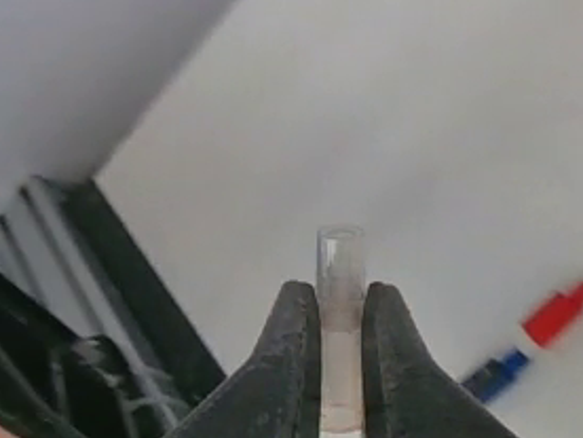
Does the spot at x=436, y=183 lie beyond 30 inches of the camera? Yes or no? No
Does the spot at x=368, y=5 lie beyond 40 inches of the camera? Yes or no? No
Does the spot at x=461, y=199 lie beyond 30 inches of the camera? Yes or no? No
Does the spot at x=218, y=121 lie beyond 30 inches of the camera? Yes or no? No
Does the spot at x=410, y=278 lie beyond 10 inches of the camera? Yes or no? Yes
